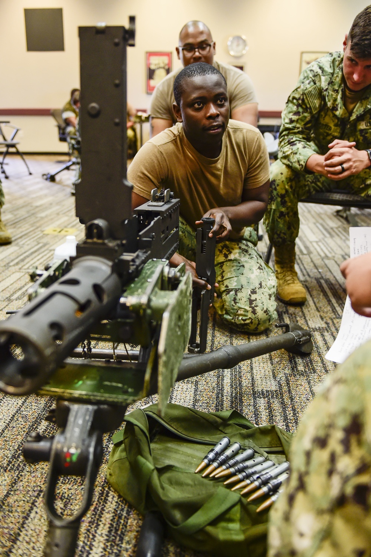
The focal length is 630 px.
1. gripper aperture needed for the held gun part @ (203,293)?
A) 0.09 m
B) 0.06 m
B
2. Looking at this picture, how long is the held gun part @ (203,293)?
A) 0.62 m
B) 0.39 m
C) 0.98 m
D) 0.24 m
B
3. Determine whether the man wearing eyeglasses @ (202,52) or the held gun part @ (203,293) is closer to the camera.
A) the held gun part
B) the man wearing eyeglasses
A
